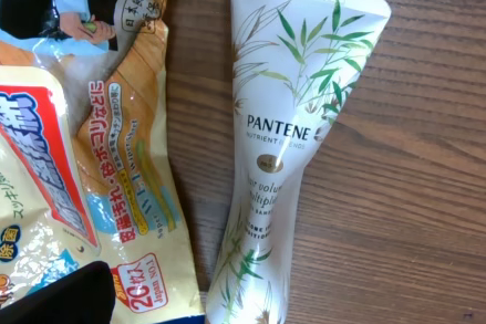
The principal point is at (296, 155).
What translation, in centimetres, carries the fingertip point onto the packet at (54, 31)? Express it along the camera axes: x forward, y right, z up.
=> (4.4, -9.3, 8.2)
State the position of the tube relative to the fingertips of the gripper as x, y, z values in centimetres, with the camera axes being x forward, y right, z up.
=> (6.9, 0.7, 9.2)
